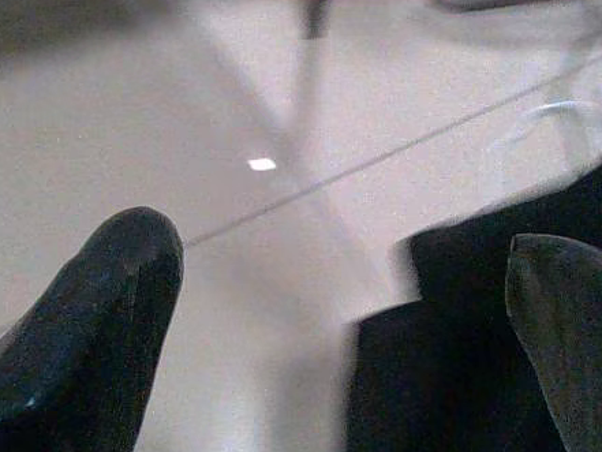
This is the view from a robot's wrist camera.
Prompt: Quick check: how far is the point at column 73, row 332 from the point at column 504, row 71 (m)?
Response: 1.081

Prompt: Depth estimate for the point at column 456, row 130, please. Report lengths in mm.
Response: 945

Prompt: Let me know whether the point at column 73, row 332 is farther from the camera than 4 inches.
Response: nope

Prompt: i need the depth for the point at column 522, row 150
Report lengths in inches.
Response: 37.3

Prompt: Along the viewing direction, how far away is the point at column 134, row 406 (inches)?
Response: 3.2

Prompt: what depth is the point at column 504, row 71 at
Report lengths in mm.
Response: 1022

